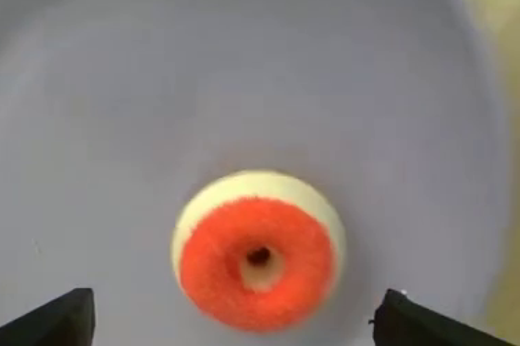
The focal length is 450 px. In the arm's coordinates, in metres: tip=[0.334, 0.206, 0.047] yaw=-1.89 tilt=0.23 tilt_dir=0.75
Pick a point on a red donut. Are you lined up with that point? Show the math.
Red donut: pixel (260, 254)
Going straight down, the gripper lands at: (248, 292)
Error right in the picture: about 0.003 m
Error up in the picture: about 0.010 m
Picture right, in the arm's axes = (cos(yaw), sin(yaw)) = (cos(-1.89), sin(-1.89)) = (-0.314, -0.949)
Picture up, in the arm's axes = (-sin(yaw), cos(yaw)) = (0.949, -0.314)
Move = error right * picture right + error up * picture up = 0.003 * (-0.314, -0.949) + 0.010 * (0.949, -0.314) = (0.009, -0.006) m
Target = tip + move = (0.334, 0.206) + (0.009, -0.006) = (0.343, 0.200) m
Length of the move = sqrt(0.009^2 + (-0.006)^2) = 0.011 m
Lined up (within 0.02 m)? 0.011 < 0.02, so yes
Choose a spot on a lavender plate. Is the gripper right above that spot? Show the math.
Lavender plate: pixel (33, 150)
Going straight down, the gripper lands at: (248, 292)
Error right in the picture: about -0.073 m
Error up in the picture: about 0.038 m
Picture right, in the arm's axes = (cos(yaw), sin(yaw)) = (cos(-1.89), sin(-1.89)) = (-0.314, -0.949)
Picture up, in the arm's axes = (-sin(yaw), cos(yaw)) = (0.949, -0.314)
Move = error right * picture right + error up * picture up = -0.073 * (-0.314, -0.949) + 0.038 * (0.949, -0.314) = (0.059, 0.057) m
Target = tip + move = (0.334, 0.206) + (0.059, 0.057) = (0.393, 0.263) m
Length of the move = sqrt(0.059^2 + 0.057^2) = 0.082 m
Lined up (within 0.02 m)? 0.082 >= 0.02, so no
